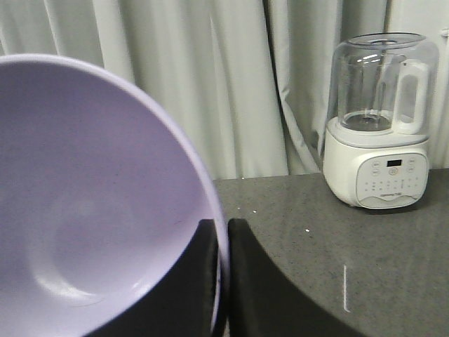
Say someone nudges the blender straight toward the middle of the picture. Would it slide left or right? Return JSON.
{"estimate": "left"}
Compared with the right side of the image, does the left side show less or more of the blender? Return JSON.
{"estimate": "less"}
